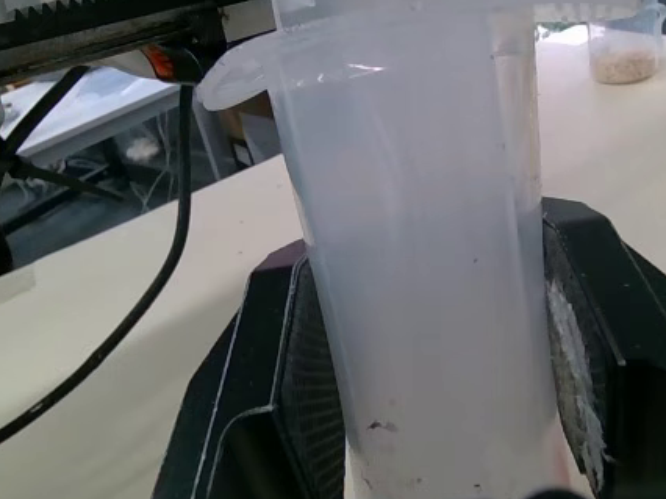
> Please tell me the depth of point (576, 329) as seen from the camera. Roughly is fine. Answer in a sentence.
In camera coordinates, point (576, 329) has a depth of 7 cm.
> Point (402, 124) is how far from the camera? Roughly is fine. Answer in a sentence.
The camera sees point (402, 124) at a depth of 7 cm.
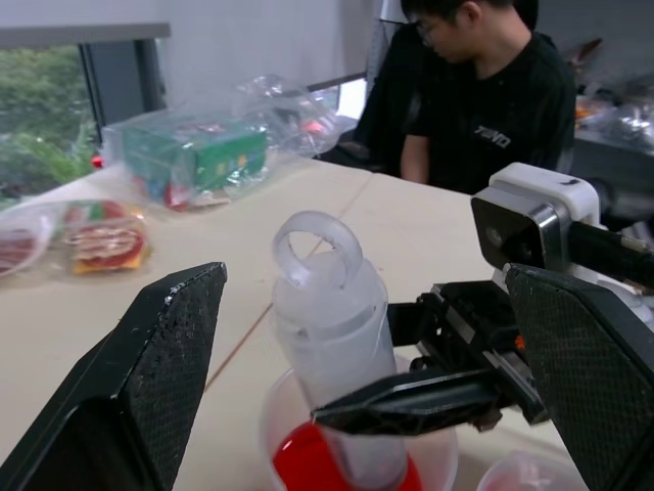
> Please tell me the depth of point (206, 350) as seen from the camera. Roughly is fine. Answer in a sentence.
In camera coordinates, point (206, 350) has a depth of 9 cm.
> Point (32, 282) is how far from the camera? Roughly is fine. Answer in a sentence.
The camera sees point (32, 282) at a depth of 39 cm.
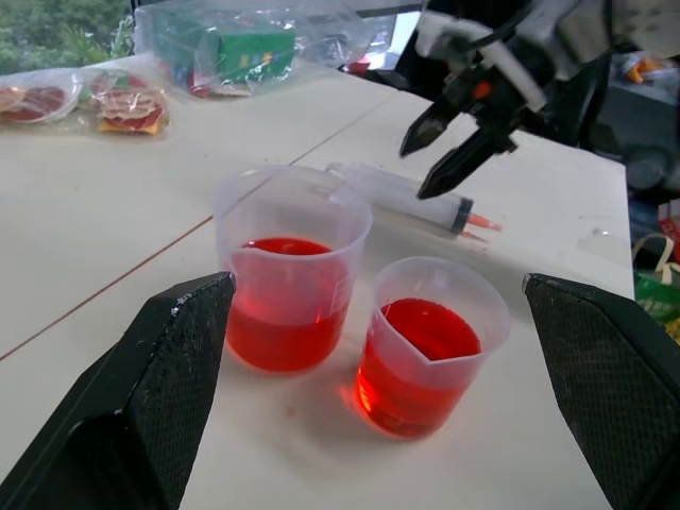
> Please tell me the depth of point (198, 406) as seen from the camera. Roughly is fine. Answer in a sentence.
In camera coordinates, point (198, 406) has a depth of 8 cm.
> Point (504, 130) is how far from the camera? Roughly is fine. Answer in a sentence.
The camera sees point (504, 130) at a depth of 32 cm.
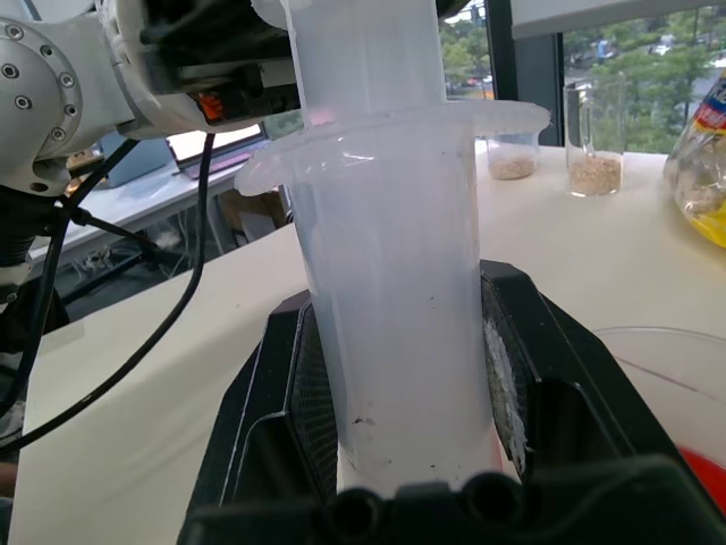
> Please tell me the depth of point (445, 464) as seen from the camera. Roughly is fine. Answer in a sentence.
In camera coordinates, point (445, 464) has a depth of 9 cm.
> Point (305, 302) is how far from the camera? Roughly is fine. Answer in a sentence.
The camera sees point (305, 302) at a depth of 8 cm.
